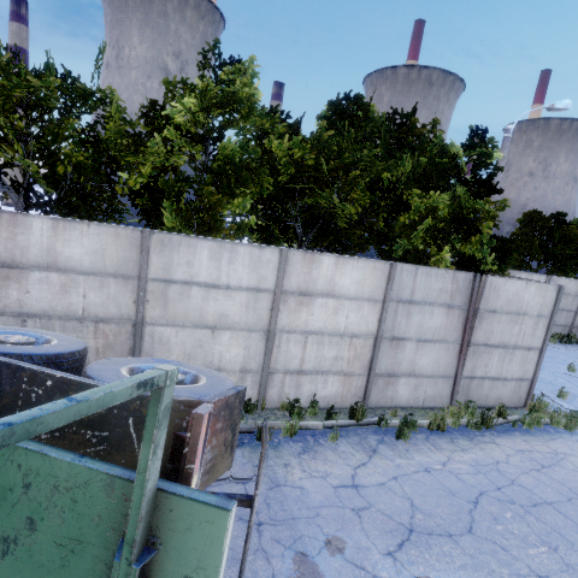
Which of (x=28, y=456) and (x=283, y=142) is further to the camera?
(x=283, y=142)

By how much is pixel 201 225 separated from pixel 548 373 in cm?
1544

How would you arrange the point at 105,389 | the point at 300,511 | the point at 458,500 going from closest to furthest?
the point at 105,389 < the point at 300,511 < the point at 458,500

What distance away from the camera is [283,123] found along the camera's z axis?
1202 cm

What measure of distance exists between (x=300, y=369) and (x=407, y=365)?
118 inches

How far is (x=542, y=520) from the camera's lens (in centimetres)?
655

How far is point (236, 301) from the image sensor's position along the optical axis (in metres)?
8.05

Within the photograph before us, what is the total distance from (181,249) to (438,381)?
7516 millimetres

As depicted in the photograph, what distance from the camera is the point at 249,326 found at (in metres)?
8.27

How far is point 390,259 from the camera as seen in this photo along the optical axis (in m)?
13.7

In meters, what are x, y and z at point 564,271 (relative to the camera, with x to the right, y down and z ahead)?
(17.98, -1.10, 25.99)

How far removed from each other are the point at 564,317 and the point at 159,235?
25.2 metres

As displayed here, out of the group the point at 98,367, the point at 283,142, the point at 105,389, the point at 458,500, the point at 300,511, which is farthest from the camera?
the point at 283,142

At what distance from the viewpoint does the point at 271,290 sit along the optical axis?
825cm

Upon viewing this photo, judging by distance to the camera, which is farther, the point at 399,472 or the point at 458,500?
the point at 399,472

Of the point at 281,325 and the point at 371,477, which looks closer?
the point at 371,477

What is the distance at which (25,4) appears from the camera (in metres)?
73.1

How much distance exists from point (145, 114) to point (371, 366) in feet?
25.9

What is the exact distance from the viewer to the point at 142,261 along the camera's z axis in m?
7.30

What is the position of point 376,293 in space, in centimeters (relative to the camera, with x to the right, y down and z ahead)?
(204, 11, 917)

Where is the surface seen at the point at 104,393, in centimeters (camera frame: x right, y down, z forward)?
(-74, 42, 150)

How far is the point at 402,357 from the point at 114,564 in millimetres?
8785

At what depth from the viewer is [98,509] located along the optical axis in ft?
7.18
